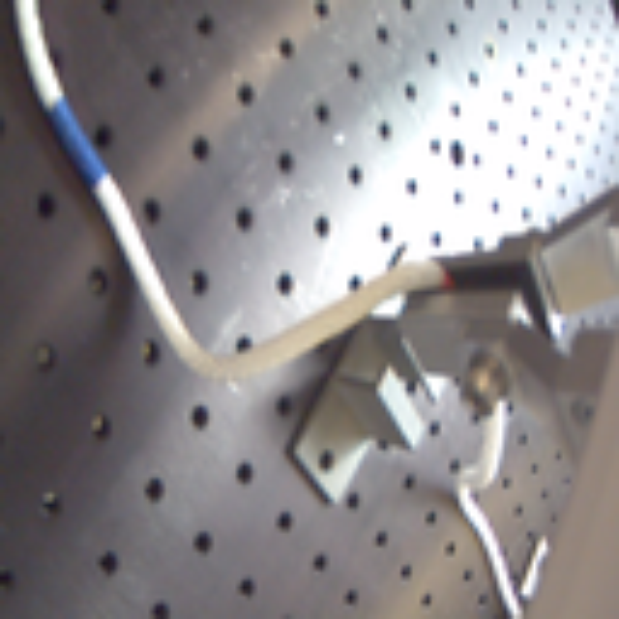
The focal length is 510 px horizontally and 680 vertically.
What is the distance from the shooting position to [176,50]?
0.160 meters

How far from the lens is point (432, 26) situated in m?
0.236

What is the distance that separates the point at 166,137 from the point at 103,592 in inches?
4.53

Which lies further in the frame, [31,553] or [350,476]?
[350,476]

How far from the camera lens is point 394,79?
8.65 inches

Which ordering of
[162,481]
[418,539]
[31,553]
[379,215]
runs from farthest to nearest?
1. [418,539]
2. [379,215]
3. [162,481]
4. [31,553]

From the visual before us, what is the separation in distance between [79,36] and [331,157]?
0.102m

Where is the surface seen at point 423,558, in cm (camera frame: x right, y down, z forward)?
(5.5, 9.2, 24.0)

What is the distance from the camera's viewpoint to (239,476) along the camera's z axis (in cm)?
18.6

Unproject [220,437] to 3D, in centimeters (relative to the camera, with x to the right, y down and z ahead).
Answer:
(-3.3, 3.3, 17.4)

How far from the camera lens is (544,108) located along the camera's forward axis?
1.002ft

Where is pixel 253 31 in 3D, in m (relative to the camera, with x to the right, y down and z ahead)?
(-0.022, -0.079, 0.177)

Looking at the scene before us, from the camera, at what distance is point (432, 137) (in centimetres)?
23.6

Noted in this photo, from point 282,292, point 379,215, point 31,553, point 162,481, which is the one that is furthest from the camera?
point 379,215

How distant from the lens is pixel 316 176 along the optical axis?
196mm

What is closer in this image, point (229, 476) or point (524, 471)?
point (229, 476)

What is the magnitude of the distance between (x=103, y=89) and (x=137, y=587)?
12.4cm

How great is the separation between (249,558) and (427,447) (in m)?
0.100

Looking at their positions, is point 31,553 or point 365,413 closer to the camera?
point 31,553

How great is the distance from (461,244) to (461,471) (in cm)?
8.8

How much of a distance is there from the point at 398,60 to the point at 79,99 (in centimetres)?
14.3

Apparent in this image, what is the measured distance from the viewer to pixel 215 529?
173mm

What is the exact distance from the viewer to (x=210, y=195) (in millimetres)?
169
